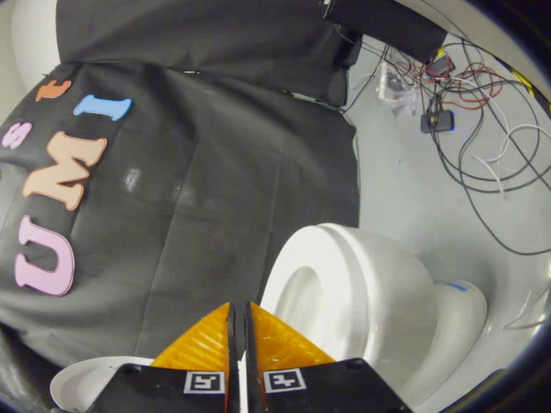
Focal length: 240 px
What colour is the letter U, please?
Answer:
Pinkish purple
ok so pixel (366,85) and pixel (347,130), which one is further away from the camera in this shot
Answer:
pixel (347,130)
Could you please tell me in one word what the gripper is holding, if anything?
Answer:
Nothing
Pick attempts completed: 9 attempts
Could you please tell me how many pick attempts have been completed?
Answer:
9 attempts have been completed.
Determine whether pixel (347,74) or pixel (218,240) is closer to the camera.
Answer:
pixel (218,240)
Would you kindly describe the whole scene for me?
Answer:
A gripper with orange fingers points towards a surface covered in black material, where several colourful letters lie on the left. A white, rounded object with an oval recess in its top stands near the centre, with part of another white item at the lower left. Tangled cables and small devices lie on a pale surface at the upper right.
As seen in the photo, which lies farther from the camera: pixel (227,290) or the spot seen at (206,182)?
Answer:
spot seen at (206,182)
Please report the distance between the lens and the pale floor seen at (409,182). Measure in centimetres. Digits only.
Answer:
56.1
